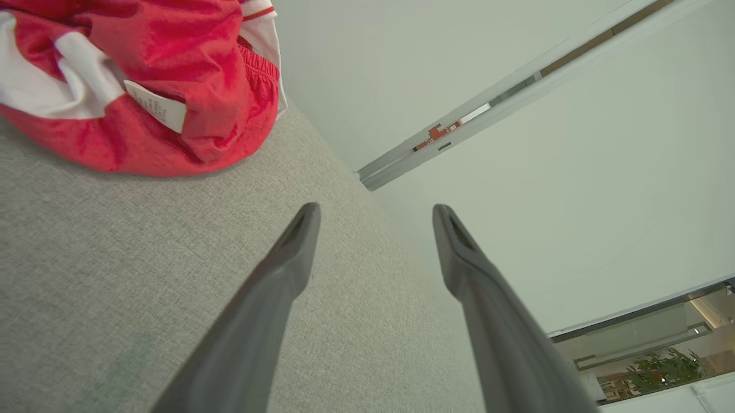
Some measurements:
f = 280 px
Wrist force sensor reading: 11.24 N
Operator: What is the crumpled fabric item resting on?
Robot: It is resting on the grey textured surface.
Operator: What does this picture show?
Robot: A gripper's two grey fingers reach over a grey textured surface where a crumpled red and white piece of fabric lies.
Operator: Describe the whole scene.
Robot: Two grey gripper fingers extend over a grey, fabric-like surface, with a bunched-up red and white cloth item at the upper left. Pale panels with a narrow gap between them stand beyond the surface. Green foliage can be seen in the background at the lower right.
Operator: Which has the lower depth value, pixel x=486, y=39 or pixel x=82, y=71?
Robot: Pixel x=82, y=71
Operator: Let me know the depth of the white sewn-in label at x=157, y=106. Round it.
Robot: 16 cm
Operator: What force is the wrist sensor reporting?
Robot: 11.24 N
Operator: In terms of depth, which comes first from the camera: pixel x=66, y=378 or pixel x=87, y=266?
Robot: Pixel x=66, y=378
Operator: Pixel x=141, y=205 is it farther from camera than pixel x=390, y=108? (yes/no)
Robot: No
